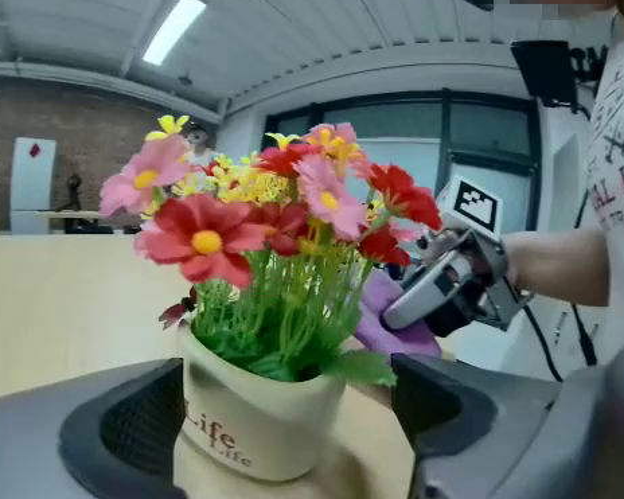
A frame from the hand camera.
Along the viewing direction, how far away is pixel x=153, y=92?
215cm
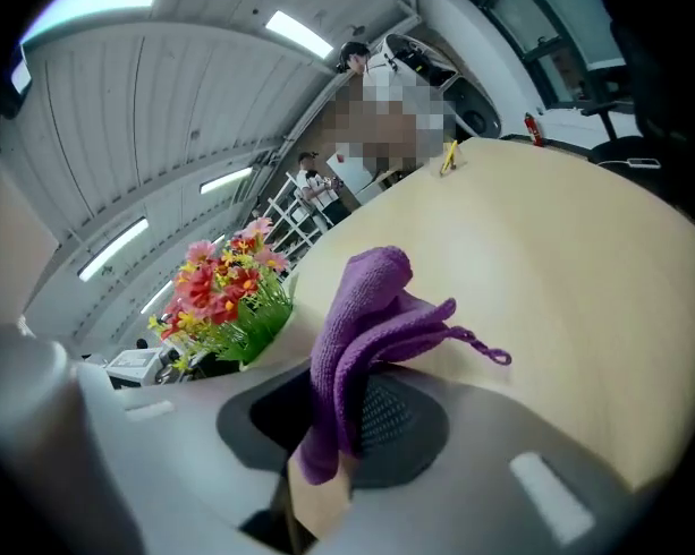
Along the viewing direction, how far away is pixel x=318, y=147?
330cm
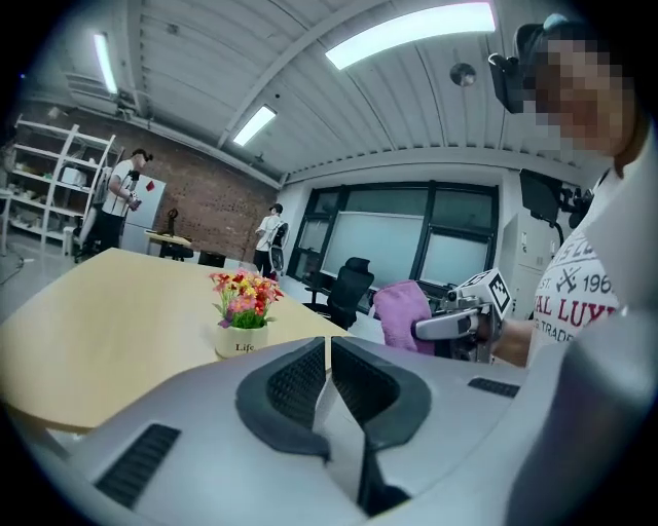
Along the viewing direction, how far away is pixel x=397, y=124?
154cm
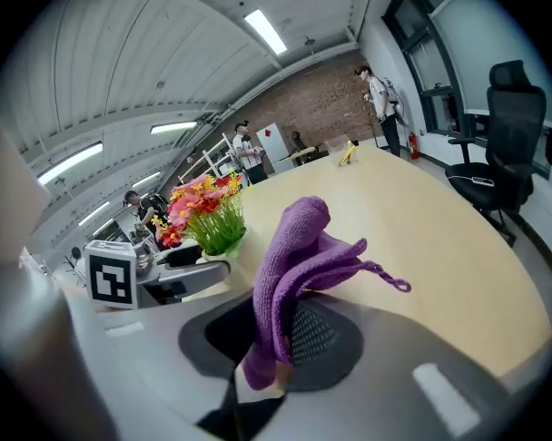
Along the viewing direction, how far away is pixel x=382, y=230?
19cm
